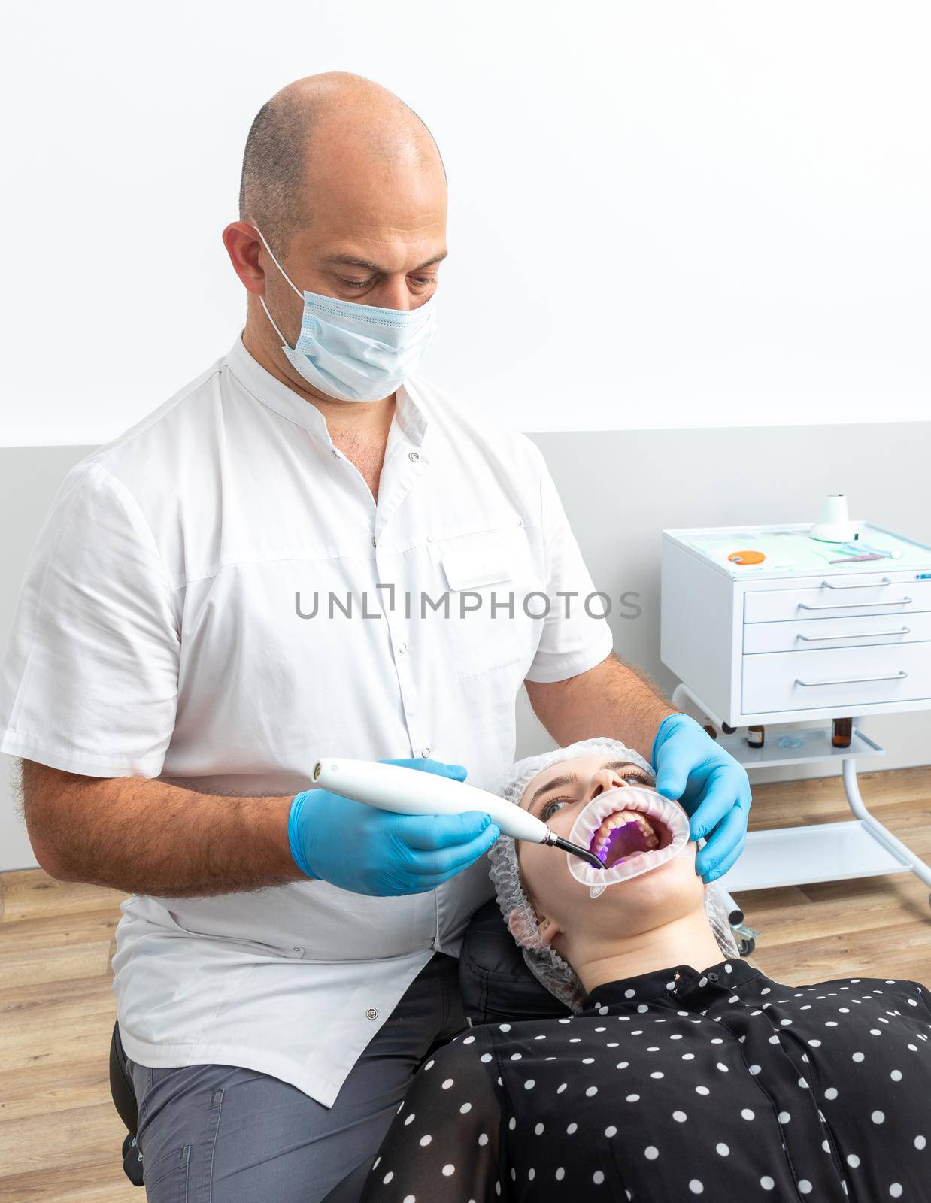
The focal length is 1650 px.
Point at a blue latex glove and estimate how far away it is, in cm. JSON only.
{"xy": [384, 841], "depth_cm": 125.9}
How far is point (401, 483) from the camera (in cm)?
149.6
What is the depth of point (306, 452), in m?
1.47
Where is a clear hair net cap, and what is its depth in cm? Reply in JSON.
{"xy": [517, 898], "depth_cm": 151.6}
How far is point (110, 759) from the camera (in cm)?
136.2
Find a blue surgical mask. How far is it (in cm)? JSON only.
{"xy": [356, 342], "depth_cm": 141.4}
